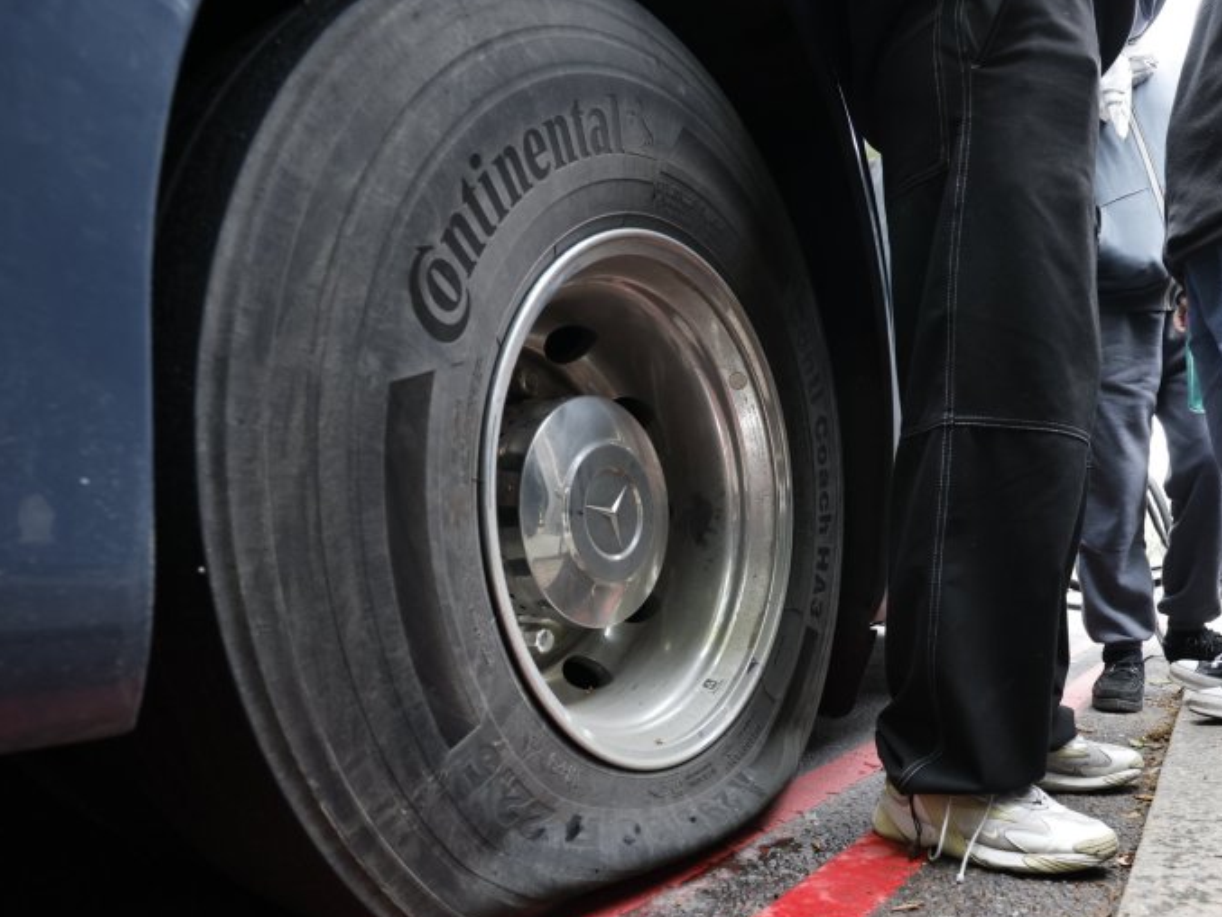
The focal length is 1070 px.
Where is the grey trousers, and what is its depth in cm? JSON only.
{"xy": [1121, 482], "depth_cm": 201.2}
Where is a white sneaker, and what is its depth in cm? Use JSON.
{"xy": [997, 831], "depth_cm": 114.4}
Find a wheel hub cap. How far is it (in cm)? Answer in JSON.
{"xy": [591, 509], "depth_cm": 112.7}
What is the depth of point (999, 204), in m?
1.117
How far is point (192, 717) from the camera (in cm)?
75.6
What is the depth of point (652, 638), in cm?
128.5
